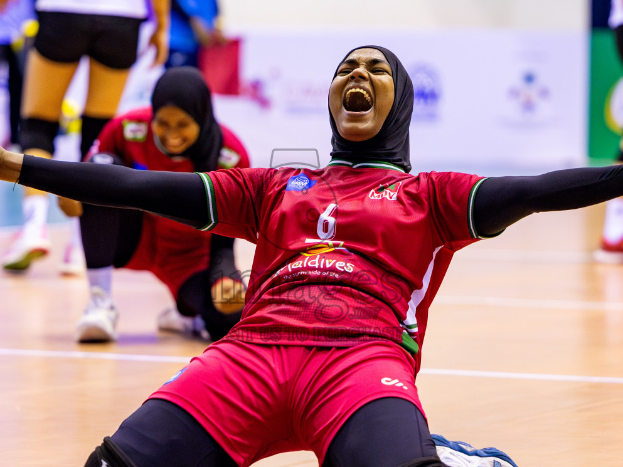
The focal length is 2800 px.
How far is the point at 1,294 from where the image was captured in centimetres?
1226

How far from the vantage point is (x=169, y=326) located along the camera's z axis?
10568 millimetres

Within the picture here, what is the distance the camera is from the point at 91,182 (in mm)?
5843

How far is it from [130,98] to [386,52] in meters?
21.8

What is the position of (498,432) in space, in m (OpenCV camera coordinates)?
(0.47, 0.50, 7.06)

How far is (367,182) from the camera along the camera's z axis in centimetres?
610

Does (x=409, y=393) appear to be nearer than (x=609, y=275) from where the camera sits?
Yes

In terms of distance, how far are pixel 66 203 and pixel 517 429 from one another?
3.16 metres

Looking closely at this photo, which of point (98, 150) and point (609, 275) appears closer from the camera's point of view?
point (98, 150)

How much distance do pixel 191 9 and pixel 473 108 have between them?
10.9 ft

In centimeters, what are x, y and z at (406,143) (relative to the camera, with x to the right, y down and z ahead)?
(22, -20, 634)

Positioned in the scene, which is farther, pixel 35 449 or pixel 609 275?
pixel 609 275

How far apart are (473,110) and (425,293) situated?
24.0 meters

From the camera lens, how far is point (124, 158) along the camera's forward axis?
10281 millimetres

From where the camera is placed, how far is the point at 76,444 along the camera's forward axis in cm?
674

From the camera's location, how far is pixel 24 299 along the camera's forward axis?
39.3 feet

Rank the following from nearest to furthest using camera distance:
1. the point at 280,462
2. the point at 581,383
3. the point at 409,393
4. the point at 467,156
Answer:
the point at 409,393 → the point at 280,462 → the point at 581,383 → the point at 467,156

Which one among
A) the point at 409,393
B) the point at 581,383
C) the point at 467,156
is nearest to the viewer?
the point at 409,393

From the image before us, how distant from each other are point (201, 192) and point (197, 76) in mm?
3815

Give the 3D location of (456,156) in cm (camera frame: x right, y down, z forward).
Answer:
(156, -83, 3010)

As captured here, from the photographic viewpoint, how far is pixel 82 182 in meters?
5.82

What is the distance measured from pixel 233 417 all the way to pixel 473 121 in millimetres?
24599

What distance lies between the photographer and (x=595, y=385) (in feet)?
27.4
